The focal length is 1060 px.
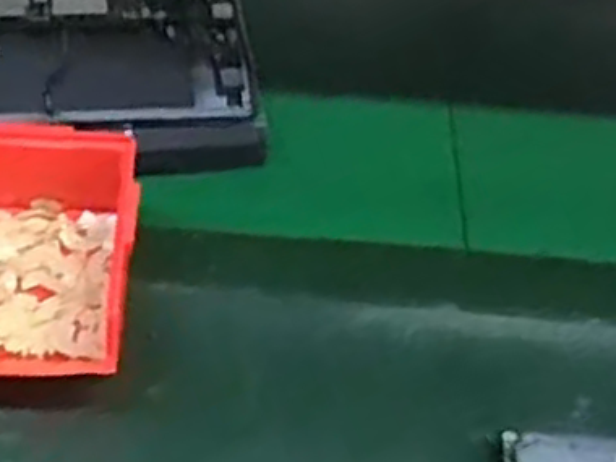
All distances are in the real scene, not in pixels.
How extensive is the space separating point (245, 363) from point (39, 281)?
0.12 metres

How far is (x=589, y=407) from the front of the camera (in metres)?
0.57

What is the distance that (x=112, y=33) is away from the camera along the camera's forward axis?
704 millimetres

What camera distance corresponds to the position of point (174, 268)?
611mm

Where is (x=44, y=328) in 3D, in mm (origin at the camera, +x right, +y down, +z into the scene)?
(-142, 53, 563)

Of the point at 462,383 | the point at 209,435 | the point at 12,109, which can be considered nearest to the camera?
the point at 209,435

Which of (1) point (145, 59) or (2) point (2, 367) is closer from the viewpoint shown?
(2) point (2, 367)

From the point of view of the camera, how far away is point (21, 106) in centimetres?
65.3

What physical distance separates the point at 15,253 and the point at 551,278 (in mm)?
324

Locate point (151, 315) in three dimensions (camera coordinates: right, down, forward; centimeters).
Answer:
(-8.8, 4.7, 58.9)

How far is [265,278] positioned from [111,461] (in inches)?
5.81

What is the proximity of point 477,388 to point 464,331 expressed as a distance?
0.115 feet

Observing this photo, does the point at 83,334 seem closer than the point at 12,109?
Yes

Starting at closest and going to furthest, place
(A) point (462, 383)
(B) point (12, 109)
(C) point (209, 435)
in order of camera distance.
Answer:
(C) point (209, 435) < (A) point (462, 383) < (B) point (12, 109)

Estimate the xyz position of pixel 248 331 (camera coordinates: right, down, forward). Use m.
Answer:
(-0.032, 0.053, 0.565)

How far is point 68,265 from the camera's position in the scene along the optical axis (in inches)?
23.05

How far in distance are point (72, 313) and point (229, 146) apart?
0.16m

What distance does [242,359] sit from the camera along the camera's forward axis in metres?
0.55

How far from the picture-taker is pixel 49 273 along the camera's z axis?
580 mm

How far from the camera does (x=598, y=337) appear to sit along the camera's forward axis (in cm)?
58.5

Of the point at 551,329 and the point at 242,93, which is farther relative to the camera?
the point at 242,93

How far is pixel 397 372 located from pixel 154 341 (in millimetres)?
131

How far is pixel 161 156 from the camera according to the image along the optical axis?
67.6 cm
